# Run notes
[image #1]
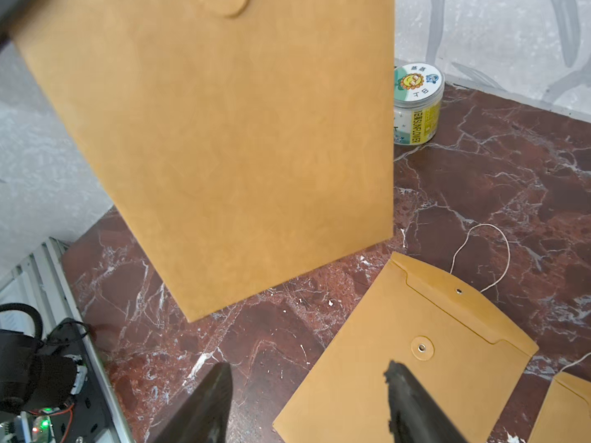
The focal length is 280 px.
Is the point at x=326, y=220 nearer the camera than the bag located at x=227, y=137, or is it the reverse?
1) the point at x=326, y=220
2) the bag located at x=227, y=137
2
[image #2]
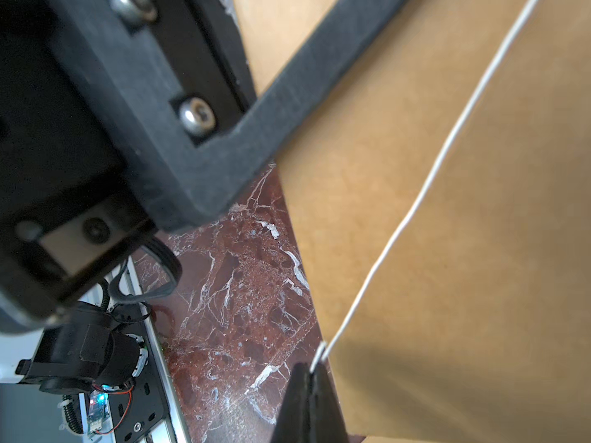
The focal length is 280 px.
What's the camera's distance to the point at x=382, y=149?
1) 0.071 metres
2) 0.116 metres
1
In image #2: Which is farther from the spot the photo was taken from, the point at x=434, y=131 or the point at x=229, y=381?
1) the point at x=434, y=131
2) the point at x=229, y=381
2
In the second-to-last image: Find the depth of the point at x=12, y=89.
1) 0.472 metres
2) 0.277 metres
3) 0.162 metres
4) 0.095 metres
1
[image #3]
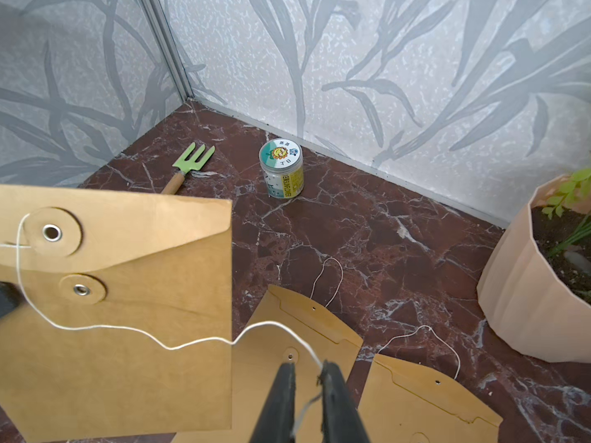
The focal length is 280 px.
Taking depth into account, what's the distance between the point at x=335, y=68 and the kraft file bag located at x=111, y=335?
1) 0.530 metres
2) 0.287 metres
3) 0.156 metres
1
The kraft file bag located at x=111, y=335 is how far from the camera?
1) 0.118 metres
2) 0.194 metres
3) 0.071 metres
2
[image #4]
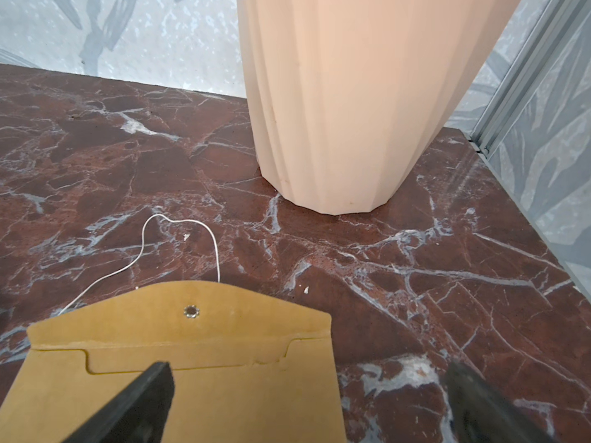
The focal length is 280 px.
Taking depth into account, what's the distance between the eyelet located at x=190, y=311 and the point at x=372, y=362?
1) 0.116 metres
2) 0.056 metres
1
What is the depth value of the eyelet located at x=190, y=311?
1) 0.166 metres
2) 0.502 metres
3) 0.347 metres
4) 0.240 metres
1
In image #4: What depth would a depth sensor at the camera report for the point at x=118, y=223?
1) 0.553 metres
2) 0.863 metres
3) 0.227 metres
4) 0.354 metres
3
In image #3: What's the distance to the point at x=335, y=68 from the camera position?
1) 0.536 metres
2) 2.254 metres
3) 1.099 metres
1
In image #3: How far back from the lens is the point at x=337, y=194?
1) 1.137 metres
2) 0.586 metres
2
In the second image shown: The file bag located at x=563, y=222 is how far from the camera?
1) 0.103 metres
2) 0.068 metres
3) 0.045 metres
2
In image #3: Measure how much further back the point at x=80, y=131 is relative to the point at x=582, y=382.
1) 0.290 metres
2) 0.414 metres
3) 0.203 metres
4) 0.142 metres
1
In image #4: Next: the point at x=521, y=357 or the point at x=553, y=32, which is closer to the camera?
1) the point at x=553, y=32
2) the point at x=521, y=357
2
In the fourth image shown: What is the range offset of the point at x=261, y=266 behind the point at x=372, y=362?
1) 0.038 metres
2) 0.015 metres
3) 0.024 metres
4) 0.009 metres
1
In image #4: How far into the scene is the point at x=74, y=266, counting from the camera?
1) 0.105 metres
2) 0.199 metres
2
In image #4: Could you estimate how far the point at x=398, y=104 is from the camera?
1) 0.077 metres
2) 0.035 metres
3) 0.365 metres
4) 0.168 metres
4
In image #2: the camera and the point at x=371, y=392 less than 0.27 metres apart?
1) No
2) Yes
2
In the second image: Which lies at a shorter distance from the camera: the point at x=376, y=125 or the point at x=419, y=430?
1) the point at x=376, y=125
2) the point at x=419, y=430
1
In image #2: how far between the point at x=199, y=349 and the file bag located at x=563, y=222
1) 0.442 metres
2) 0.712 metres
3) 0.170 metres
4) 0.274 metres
1
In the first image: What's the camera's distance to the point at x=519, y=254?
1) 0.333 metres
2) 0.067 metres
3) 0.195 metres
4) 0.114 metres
1
